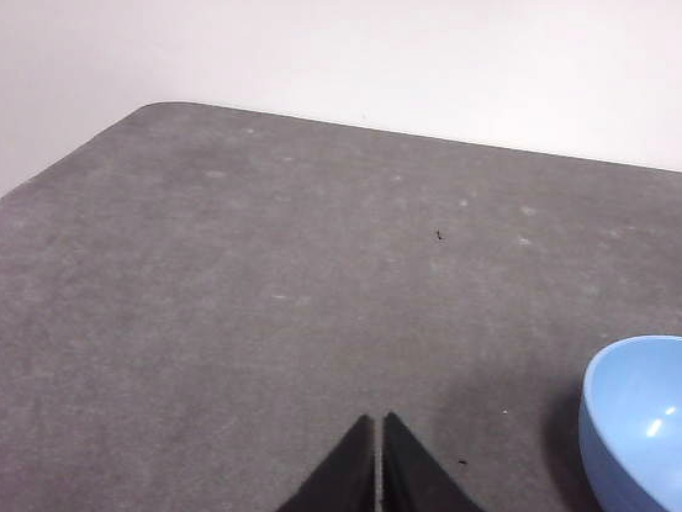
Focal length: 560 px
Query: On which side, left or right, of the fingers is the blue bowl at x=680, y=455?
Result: Pretty sure it's right.
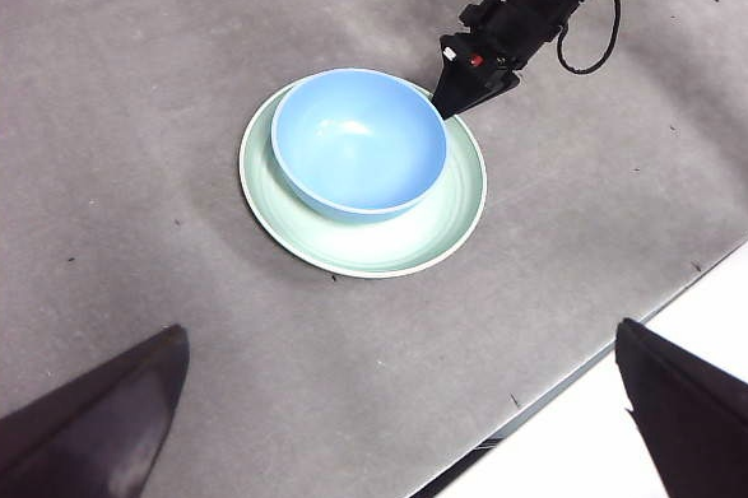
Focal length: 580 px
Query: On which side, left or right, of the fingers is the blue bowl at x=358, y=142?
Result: Pretty sure it's left.
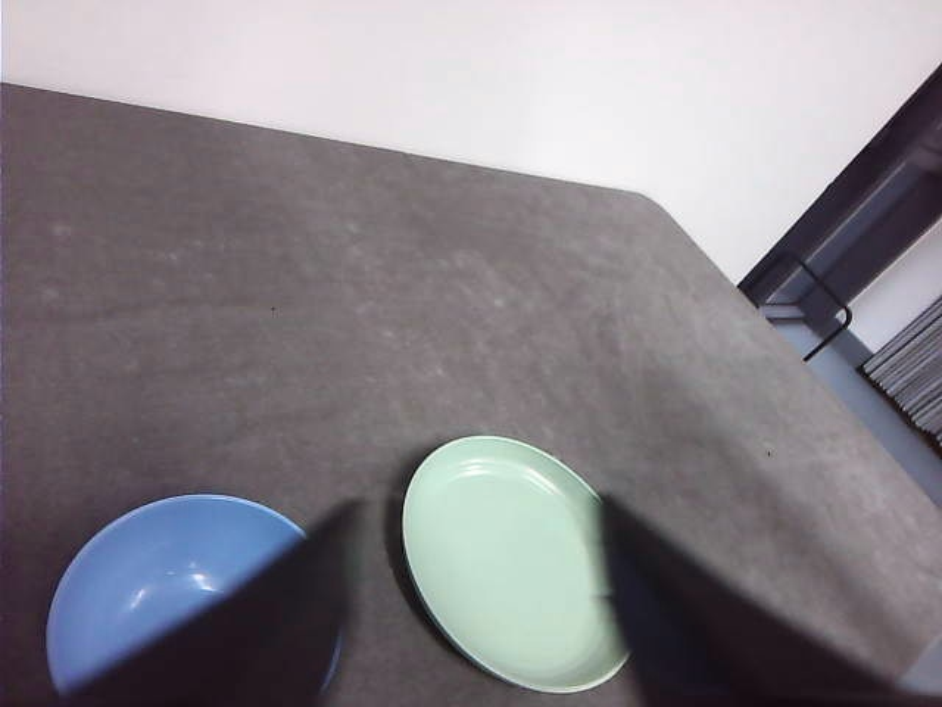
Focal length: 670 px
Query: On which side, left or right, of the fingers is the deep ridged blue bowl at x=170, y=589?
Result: Pretty sure it's left.
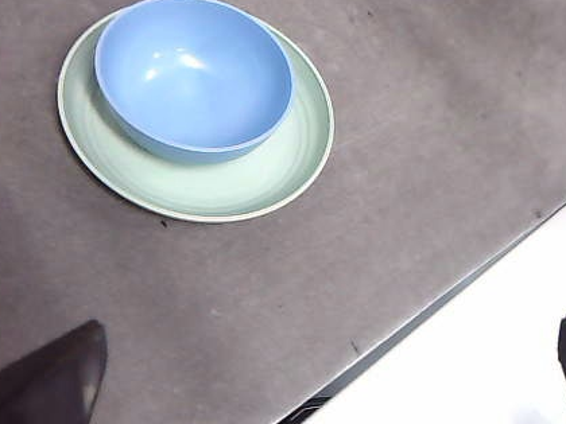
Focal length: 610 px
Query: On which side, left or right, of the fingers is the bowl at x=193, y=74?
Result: Pretty sure it's left.
